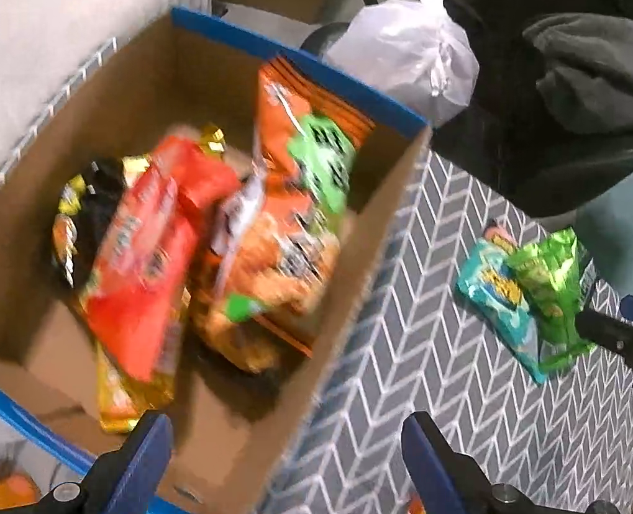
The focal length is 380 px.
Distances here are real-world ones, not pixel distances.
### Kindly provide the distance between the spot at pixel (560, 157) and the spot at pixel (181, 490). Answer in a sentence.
Between the spot at pixel (560, 157) and the spot at pixel (181, 490), the distance is 23.1 inches.

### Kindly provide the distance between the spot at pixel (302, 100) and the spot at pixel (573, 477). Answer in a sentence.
Between the spot at pixel (302, 100) and the spot at pixel (573, 477), the distance is 19.3 inches.

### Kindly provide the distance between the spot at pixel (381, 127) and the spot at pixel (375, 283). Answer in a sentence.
Between the spot at pixel (381, 127) and the spot at pixel (375, 283), the distance is 5.2 inches.

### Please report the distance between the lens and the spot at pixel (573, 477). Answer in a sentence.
In camera coordinates, the spot at pixel (573, 477) has a depth of 13.0 inches.

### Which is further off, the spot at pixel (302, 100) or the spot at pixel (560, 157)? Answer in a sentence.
Of the spot at pixel (302, 100) and the spot at pixel (560, 157), the more distant from the viewpoint is the spot at pixel (560, 157).

